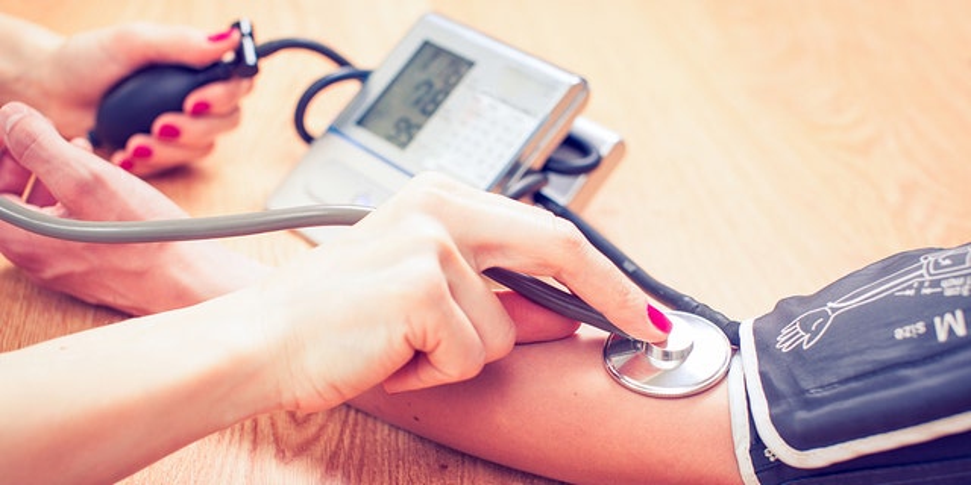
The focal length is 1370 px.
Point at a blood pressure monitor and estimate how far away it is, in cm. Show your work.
Location: (439, 120)
Edge pixels: (269, 202), (575, 75)
Size in the image = sqrt((575 - 269)^2 + (202 - 75)^2) = 331 px
Real size ≈ 14.7 cm
Distance = focal length * real size / size in the image = 1370 * 14.7 / 331 = 60.8 cm
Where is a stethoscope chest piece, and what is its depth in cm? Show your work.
Location: (671, 358)
Edge pixels: (607, 369), (730, 349)
Size in the image = sqrt((730 - 607)^2 + (369 - 349)^2) = 125 px
Real size ≈ 4.4 cm
Distance = focal length * real size / size in the image = 1370 * 4.4 / 125 = 48.2 cm
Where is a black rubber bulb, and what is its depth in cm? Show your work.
Location: (164, 91)
Edge pixels: (88, 134), (255, 44)
Size in the image = sqrt((255 - 88)^2 + (134 - 44)^2) = 190 px
Real size ≈ 8.4 cm
Distance = focal length * real size / size in the image = 1370 * 8.4 / 190 = 60.6 cm
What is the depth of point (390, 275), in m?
0.430
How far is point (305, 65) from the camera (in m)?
0.702
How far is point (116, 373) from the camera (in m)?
0.422
